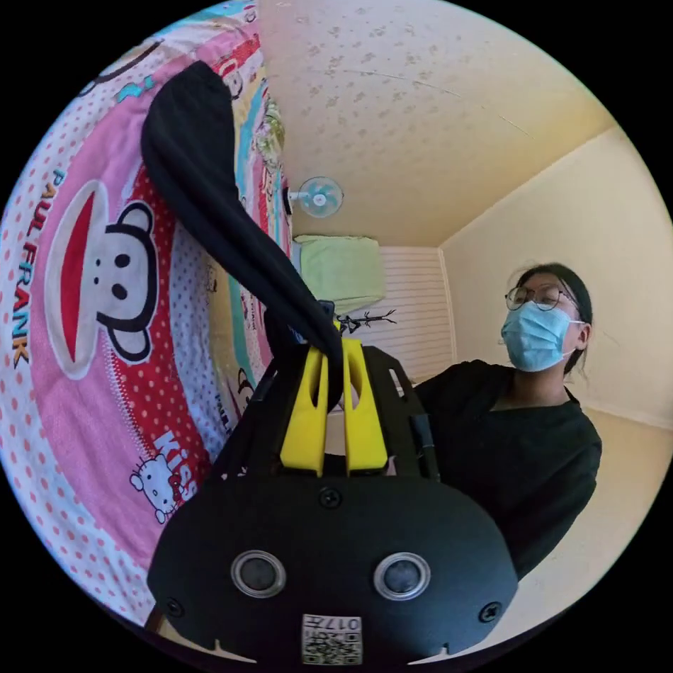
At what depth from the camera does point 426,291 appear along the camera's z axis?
2507 millimetres

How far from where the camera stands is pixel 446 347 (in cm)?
250.6

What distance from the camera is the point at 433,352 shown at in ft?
8.18

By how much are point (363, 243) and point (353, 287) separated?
0.56 metres

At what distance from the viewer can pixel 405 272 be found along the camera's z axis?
98.52 inches

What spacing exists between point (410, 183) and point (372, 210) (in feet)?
1.57

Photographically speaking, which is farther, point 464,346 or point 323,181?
point 464,346

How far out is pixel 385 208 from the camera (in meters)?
1.72

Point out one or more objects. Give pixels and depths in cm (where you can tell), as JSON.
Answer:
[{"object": "black pants", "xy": [209, 201]}, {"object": "wall fan", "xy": [317, 197], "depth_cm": 121.4}, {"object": "green cloth", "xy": [343, 268], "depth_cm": 220.1}, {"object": "cartoon bedsheet", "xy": [88, 392]}]

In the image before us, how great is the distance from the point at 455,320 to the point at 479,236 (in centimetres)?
113.8

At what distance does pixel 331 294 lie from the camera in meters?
2.21

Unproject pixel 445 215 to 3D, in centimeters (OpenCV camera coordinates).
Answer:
(119.0, -135.2, 177.9)

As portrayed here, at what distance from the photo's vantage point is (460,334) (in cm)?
235.6

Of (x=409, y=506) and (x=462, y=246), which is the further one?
(x=462, y=246)

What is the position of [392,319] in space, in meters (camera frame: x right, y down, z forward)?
(0.721, -0.216, 2.492)

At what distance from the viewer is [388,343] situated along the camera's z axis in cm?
249.9

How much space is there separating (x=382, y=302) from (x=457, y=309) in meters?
1.03

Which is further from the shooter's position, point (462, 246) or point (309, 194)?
point (462, 246)
